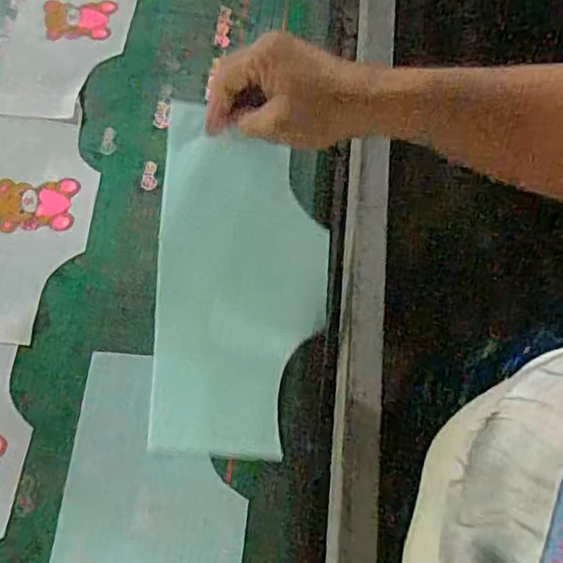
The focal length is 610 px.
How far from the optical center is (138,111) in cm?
64.5

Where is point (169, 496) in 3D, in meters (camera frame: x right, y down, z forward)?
(-0.096, 0.182, 0.507)

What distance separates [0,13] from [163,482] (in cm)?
57.8

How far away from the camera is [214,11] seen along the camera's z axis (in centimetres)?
72.0

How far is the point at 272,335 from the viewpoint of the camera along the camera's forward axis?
557mm

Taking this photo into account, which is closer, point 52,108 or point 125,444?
point 125,444

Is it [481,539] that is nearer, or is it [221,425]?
[481,539]

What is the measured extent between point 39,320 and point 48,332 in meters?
0.015

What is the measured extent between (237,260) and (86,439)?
205mm

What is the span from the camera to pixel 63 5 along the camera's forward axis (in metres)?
0.698

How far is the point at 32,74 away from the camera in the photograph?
2.190ft

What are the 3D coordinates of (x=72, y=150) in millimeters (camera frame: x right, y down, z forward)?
(-222, -139, 623)

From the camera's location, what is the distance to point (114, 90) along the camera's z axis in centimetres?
64.9

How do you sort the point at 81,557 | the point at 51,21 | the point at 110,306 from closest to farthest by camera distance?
the point at 81,557 → the point at 110,306 → the point at 51,21

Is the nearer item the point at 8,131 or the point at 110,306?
the point at 110,306

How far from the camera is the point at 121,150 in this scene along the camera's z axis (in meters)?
0.627

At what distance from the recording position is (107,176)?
616 millimetres

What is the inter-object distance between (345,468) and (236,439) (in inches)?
3.76

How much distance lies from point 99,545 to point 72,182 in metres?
0.348

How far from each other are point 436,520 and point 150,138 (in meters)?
0.453

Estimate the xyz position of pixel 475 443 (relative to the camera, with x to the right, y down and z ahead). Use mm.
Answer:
(113, 96, 373)

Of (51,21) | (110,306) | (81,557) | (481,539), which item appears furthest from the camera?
(51,21)

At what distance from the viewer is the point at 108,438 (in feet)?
1.676
